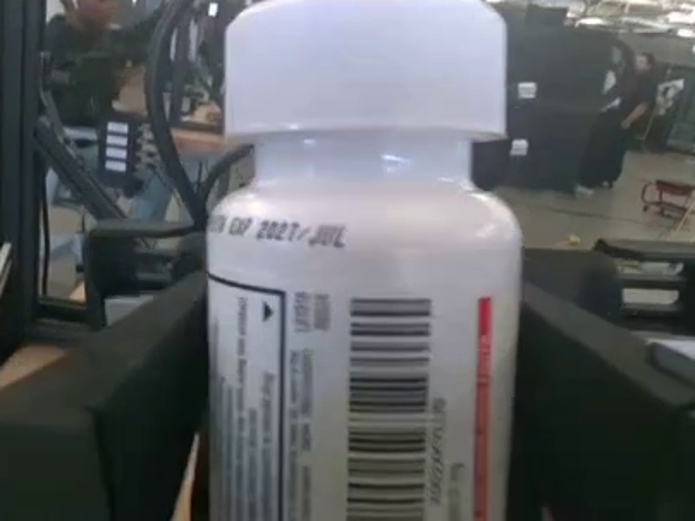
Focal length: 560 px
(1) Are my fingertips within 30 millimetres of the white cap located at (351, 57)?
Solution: no
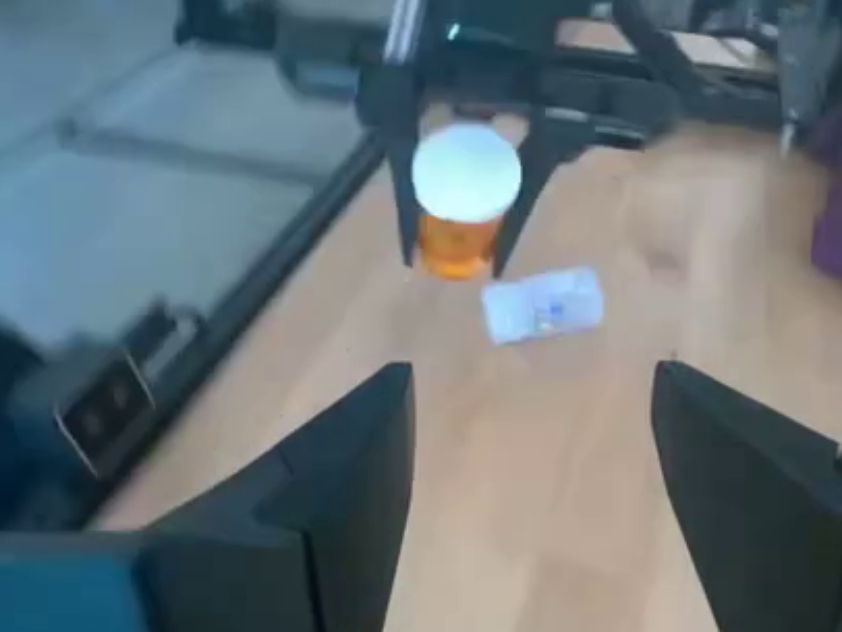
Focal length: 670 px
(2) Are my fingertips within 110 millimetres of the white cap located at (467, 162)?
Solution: no
